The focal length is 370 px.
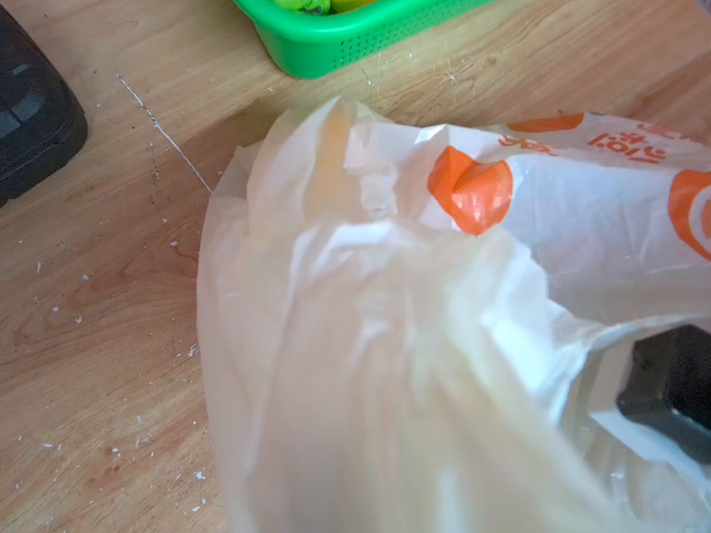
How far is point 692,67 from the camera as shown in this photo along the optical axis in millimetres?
412

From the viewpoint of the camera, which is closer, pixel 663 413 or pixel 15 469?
pixel 663 413

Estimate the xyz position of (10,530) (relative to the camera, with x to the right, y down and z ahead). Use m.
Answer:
(-0.214, 0.151, 0.225)

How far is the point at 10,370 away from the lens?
23.6 centimetres

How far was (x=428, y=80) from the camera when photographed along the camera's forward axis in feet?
1.121

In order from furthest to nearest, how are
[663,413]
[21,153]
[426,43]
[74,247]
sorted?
[426,43], [74,247], [21,153], [663,413]

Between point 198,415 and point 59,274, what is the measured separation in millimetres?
138

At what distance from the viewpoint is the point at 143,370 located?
254mm

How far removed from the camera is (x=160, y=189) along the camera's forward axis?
27.5 centimetres

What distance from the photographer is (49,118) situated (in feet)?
0.718

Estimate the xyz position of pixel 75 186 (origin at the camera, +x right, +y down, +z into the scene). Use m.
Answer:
(-0.214, -0.058, 0.262)

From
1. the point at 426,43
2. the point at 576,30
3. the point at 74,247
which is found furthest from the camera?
the point at 576,30

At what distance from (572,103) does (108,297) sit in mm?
436

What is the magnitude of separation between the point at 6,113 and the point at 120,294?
0.415 feet

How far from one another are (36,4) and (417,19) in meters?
0.324

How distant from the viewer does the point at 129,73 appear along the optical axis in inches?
11.17

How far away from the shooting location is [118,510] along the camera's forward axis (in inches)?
9.42

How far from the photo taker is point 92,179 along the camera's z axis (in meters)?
0.265

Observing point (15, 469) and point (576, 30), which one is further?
point (576, 30)

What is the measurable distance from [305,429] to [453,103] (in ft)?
0.975

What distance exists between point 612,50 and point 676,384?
38.9cm

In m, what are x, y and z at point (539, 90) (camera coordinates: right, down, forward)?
(0.174, -0.159, 0.365)

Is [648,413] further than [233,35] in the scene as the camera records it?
No
